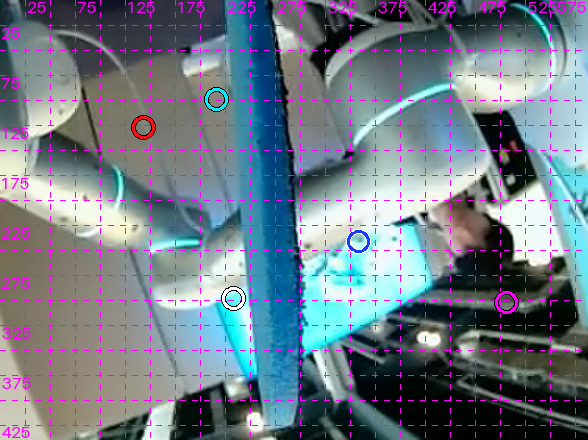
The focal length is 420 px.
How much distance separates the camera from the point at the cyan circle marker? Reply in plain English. The point at the cyan circle marker sits about 2.17 m away.
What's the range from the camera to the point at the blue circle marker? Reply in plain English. The camera is 1.94 m from the point at the blue circle marker.
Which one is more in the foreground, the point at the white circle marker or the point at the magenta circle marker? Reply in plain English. That's the point at the white circle marker.
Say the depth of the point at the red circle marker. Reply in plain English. It's roughly 2.01 m from the lens.
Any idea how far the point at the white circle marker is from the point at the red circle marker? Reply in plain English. Around 1.01 m.
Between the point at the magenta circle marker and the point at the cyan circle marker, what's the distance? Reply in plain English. About 4.80 m, straight-line.
